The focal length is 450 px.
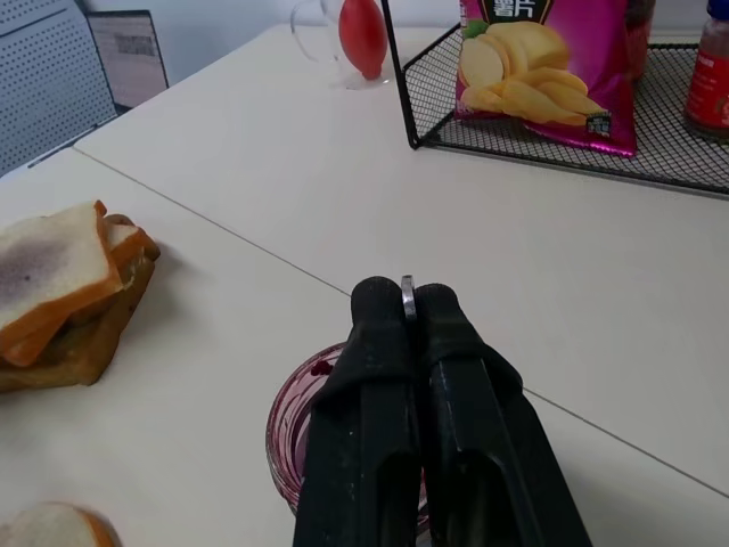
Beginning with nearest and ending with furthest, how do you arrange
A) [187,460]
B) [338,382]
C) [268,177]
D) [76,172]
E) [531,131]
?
1. [338,382]
2. [187,460]
3. [531,131]
4. [268,177]
5. [76,172]

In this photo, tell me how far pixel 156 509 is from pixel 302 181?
262 mm

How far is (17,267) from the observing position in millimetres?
275

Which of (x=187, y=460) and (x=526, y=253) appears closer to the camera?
(x=187, y=460)

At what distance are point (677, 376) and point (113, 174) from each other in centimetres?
54.1

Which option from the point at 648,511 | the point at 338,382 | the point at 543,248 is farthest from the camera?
the point at 543,248

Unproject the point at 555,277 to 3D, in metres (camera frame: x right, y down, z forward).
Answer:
(0.107, 0.002, 0.242)

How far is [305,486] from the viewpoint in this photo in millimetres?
58

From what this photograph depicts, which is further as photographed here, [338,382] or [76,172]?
[76,172]

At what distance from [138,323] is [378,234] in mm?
177

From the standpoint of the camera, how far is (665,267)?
0.23m

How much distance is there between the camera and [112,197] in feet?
1.50

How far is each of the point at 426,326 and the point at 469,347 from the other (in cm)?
1.3

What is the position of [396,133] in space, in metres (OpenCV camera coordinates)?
(0.033, -0.124, 0.396)

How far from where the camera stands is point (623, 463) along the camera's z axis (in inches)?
6.71

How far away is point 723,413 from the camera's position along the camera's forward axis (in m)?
0.17

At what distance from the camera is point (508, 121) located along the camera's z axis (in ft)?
1.16

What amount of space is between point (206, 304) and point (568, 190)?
25.1 centimetres

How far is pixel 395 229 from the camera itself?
30.5 centimetres

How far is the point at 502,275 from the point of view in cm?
25.2

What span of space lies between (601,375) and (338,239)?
182 mm

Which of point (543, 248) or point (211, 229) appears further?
point (211, 229)

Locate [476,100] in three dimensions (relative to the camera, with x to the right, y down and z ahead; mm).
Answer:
(86, -126, 324)
